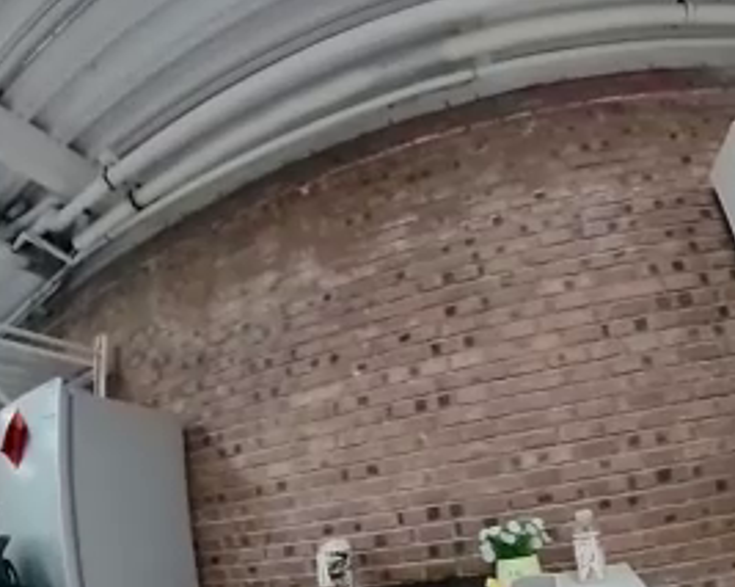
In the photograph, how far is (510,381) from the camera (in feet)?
3.89

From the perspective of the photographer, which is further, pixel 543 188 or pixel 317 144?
pixel 317 144

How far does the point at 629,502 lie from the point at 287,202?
170.5 cm

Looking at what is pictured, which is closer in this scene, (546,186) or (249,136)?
(546,186)

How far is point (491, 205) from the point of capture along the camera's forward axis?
4.846 feet

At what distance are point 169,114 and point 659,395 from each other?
89.56 inches

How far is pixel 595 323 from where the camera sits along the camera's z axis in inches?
45.69

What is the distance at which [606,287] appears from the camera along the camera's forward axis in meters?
1.20

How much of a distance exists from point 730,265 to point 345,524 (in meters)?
1.50

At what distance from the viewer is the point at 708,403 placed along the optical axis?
92.8 centimetres

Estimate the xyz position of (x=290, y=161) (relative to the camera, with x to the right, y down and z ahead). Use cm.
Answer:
(-34.1, -59.0, 198.5)

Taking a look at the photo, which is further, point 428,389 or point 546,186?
point 546,186

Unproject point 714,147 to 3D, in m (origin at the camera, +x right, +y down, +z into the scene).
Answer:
(1.169, -0.634, 1.269)

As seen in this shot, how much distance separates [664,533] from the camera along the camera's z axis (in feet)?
2.69

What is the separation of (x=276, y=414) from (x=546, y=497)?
0.97m

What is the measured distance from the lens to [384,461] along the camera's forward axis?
123.9 cm

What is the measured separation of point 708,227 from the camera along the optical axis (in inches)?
45.38

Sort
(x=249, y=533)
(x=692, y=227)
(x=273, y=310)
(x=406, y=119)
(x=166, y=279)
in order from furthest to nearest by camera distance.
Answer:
1. (x=166, y=279)
2. (x=406, y=119)
3. (x=273, y=310)
4. (x=249, y=533)
5. (x=692, y=227)

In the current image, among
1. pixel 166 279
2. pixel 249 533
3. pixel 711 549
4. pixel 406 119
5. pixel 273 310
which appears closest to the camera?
pixel 711 549

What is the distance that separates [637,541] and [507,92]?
170.5 cm

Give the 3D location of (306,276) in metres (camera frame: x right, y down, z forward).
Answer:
(-0.227, -0.065, 1.664)

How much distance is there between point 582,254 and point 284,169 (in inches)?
51.48

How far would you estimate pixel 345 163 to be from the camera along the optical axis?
1837 mm
